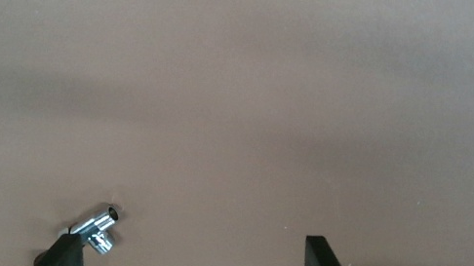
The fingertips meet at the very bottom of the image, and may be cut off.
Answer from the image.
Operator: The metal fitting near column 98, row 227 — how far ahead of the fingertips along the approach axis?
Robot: Approx. 188 millimeters
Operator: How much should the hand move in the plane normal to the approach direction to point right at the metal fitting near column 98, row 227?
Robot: Left: 103 millimeters, down: 63 millimeters
